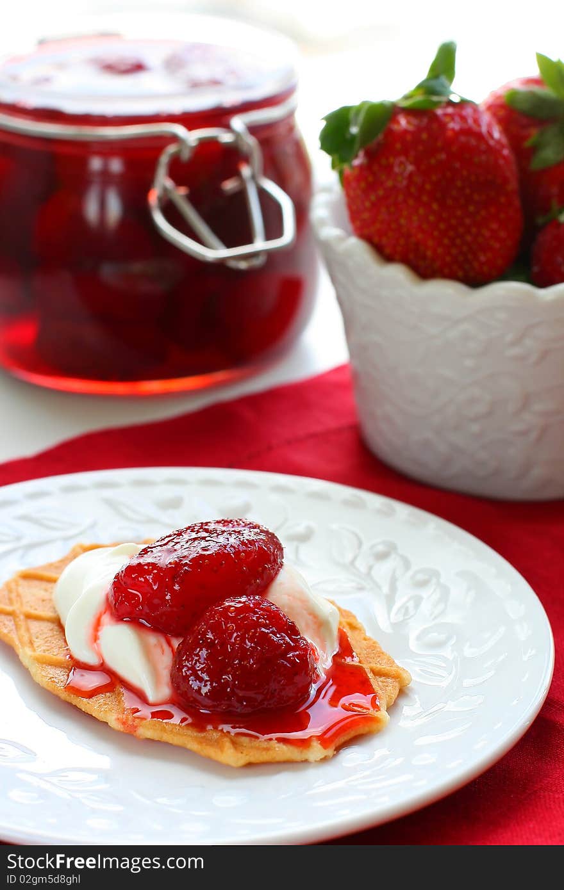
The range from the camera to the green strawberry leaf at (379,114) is 14 inches.
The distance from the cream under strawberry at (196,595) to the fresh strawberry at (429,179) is 4 inches.
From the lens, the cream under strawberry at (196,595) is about 12 inches away.
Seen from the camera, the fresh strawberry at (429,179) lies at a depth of 14 inches.
